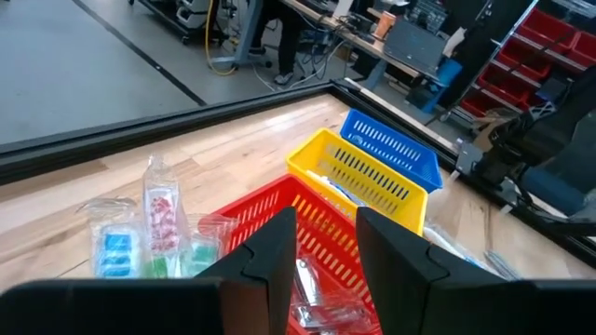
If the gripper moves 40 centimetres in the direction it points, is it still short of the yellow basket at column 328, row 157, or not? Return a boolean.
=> False
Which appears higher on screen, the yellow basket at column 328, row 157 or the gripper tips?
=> In the picture, the yellow basket at column 328, row 157 appears higher than the gripper tips.
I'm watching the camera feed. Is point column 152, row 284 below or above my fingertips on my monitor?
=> In the picture, point column 152, row 284 is below the fingertips.
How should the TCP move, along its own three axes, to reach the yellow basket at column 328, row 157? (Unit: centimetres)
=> It's 2.5 centimetres right, 6.4 centimetres down and 28.1 centimetres forward.
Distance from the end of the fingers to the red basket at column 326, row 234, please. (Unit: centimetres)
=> It measures 17.1 centimetres.
